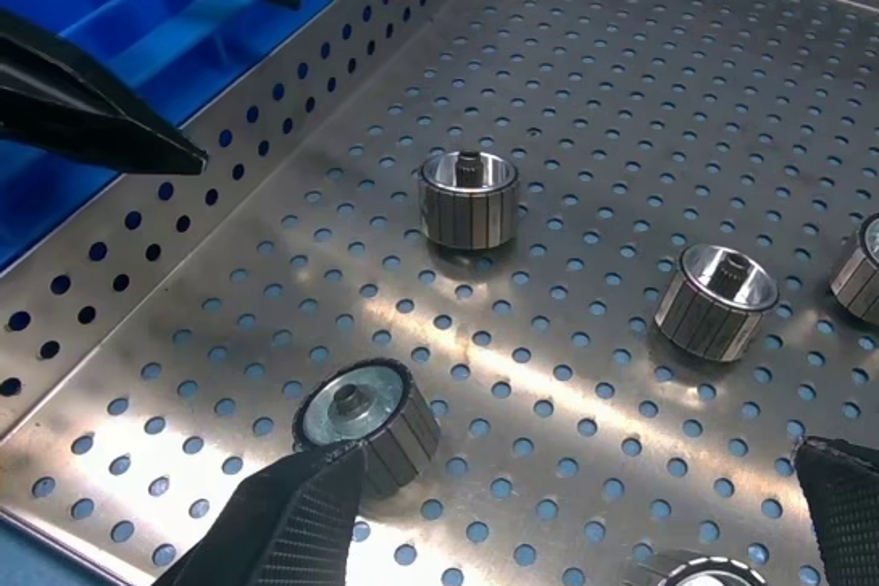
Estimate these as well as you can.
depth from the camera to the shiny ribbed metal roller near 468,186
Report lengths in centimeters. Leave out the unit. 24.7
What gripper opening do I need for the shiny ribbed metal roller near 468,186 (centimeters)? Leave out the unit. 3.7
